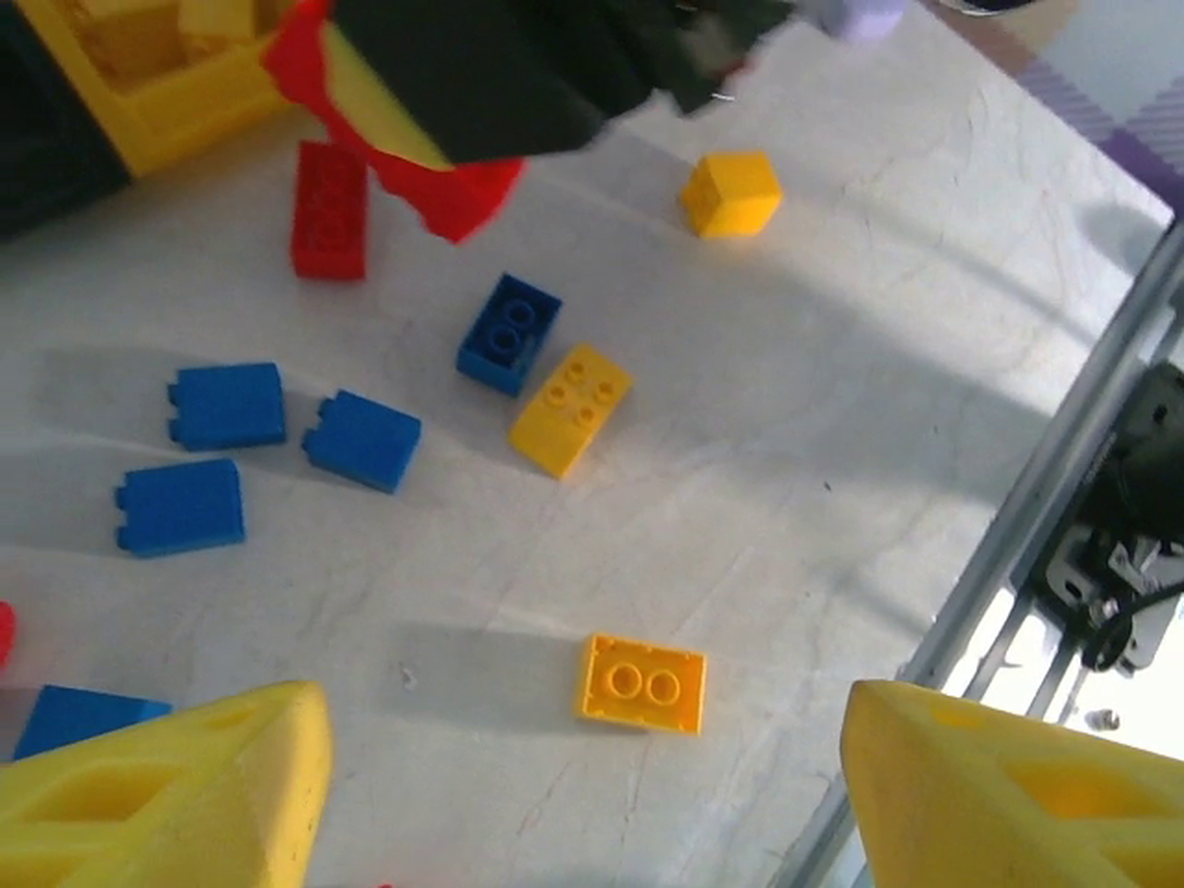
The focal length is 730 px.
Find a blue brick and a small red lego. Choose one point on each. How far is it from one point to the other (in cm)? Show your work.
Blue brick: pixel (504, 343), depth ≈ 33.5 cm
Small red lego: pixel (330, 180), depth ≈ 33.9 cm
Gap in the image plane ≈ 11.3 cm
Depth gap = 33.9 - 33.5 = 0.4 cm
Total distance = √(gap in the image plane² + depth gap²) = √(11.3² + 0.4²) = 11.3 cm
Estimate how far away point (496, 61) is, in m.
0.13
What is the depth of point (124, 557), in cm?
27.8
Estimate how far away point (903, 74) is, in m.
0.51
